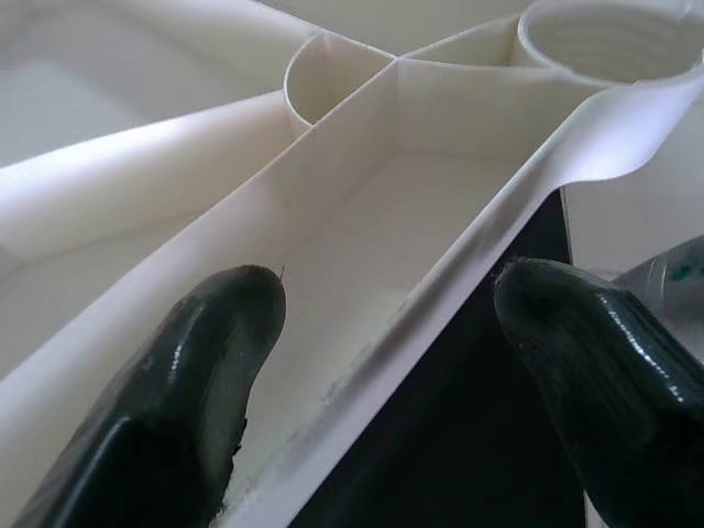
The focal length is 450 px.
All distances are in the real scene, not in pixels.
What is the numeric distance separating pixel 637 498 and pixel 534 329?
1.21 inches

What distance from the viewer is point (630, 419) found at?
6.0 cm

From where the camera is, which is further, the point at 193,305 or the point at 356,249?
the point at 356,249

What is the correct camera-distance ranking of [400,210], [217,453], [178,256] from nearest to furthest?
[217,453] < [178,256] < [400,210]

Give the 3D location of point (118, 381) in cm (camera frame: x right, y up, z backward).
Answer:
(-3.3, -1.7, -6.0)

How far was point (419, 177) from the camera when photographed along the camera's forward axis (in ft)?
0.525

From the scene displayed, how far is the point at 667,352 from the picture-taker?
61 mm

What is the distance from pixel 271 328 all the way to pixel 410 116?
10.2 cm

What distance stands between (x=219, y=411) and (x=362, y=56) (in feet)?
0.451

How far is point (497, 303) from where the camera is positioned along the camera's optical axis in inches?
3.89

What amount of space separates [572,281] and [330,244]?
3.26 inches

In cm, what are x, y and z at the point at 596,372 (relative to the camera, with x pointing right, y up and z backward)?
(3.5, -1.7, -6.6)

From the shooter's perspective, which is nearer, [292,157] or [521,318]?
[521,318]

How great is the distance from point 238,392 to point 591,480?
0.189 ft

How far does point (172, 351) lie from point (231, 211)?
6.3cm

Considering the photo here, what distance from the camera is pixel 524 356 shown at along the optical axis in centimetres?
9.1

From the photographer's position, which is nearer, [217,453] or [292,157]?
[217,453]

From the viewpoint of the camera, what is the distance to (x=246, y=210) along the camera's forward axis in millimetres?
123

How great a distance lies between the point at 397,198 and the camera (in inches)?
6.12

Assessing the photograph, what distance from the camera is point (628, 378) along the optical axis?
61mm

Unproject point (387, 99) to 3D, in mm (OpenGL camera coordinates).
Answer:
(9, 56, -157)

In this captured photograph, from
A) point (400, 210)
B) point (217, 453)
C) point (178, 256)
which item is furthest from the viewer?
point (400, 210)

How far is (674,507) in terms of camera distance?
56 millimetres
